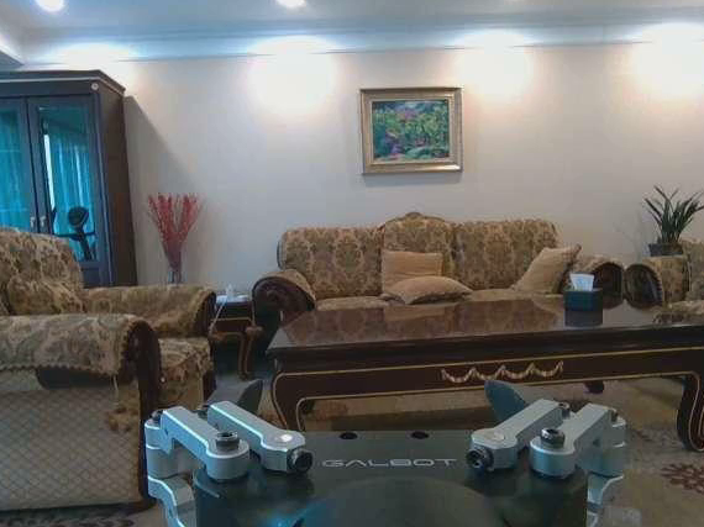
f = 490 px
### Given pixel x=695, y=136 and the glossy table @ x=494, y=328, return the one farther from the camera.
My answer is pixel x=695, y=136.

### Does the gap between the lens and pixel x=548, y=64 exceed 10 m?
Nope

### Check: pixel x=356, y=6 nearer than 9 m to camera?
Yep

